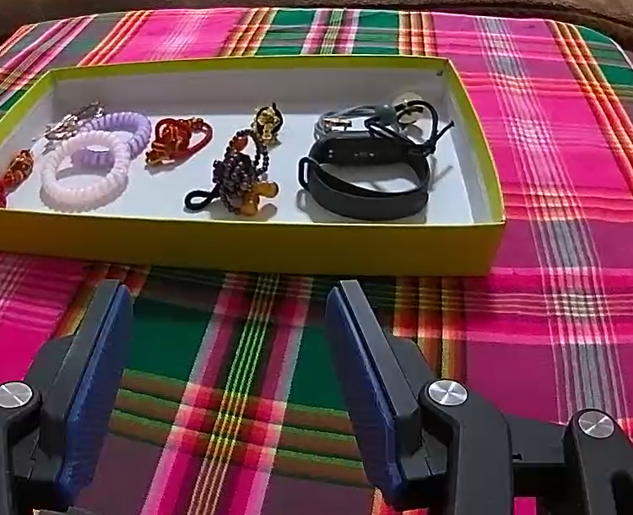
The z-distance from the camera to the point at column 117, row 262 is 9.4 in.
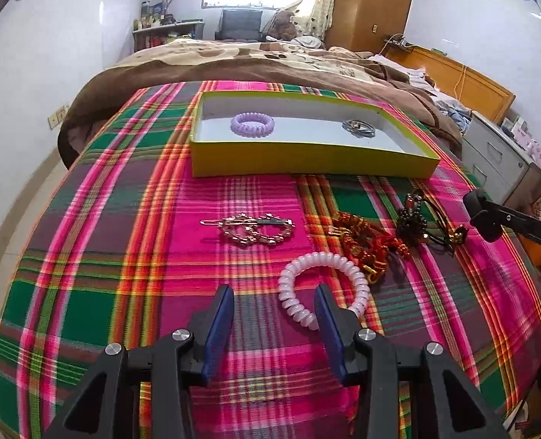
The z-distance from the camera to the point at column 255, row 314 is 4.8 in.
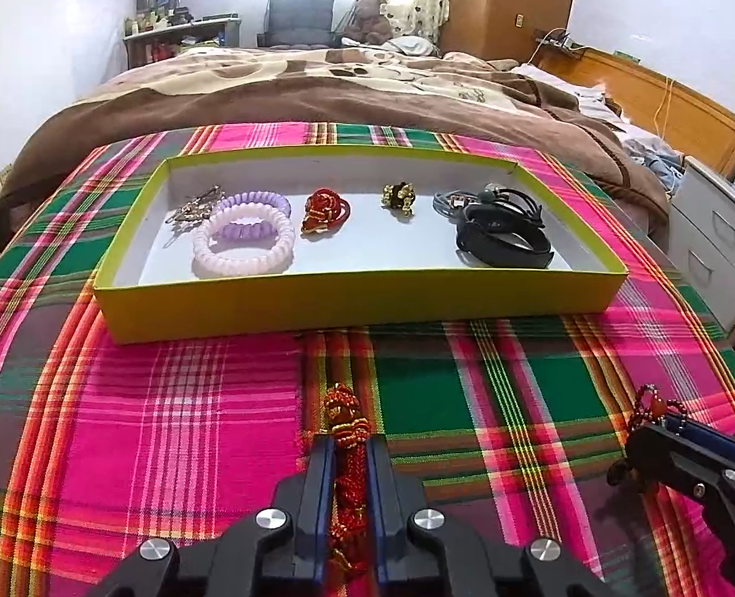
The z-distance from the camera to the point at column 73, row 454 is 4.1 in.
